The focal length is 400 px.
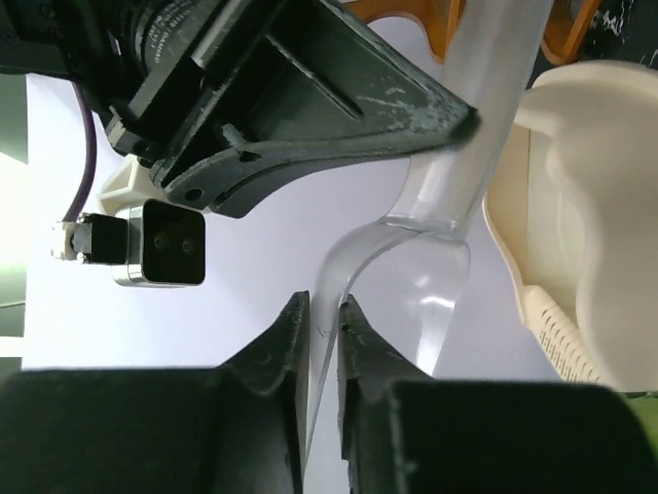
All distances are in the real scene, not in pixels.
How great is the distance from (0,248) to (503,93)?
0.943m

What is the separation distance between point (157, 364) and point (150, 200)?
558 mm

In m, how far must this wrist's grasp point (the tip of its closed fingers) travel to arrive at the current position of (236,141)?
0.071

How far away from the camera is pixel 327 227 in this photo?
0.655m

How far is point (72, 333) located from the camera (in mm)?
704

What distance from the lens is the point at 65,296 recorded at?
71.9 cm

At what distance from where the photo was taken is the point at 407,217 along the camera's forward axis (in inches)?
5.56

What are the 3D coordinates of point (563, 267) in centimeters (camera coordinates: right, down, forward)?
(32.2, 2.2, 54.9)

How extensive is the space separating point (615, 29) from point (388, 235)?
1.496ft

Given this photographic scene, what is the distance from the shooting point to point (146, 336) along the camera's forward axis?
0.679 metres

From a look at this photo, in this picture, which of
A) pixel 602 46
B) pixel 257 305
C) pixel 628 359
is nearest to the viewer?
pixel 628 359

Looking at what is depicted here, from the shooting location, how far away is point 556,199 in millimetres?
517

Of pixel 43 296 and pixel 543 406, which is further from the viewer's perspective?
pixel 43 296

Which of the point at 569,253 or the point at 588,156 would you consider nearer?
the point at 588,156

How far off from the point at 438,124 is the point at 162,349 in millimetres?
660

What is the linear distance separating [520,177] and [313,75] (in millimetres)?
436

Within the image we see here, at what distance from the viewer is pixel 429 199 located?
0.445 feet

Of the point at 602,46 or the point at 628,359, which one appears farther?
the point at 602,46

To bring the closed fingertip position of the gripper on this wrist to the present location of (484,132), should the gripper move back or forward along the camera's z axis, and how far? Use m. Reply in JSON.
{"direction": "back", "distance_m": 0.020}

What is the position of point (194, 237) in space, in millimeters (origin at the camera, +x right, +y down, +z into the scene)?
(-74, -7, 218)

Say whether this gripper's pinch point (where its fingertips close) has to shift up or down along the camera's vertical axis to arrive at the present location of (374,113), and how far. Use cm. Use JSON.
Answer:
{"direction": "up", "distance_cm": 6.6}

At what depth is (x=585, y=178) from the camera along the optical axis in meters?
0.264

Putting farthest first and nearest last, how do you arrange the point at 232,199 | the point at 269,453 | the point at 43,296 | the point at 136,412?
the point at 43,296, the point at 232,199, the point at 269,453, the point at 136,412

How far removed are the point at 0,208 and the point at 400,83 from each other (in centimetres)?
93.7

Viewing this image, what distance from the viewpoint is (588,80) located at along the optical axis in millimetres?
330

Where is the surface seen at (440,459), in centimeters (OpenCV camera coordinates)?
(0.9, 1.7, 3.2)

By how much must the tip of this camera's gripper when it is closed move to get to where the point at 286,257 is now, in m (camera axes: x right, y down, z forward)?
(-0.070, -0.008, 0.507)
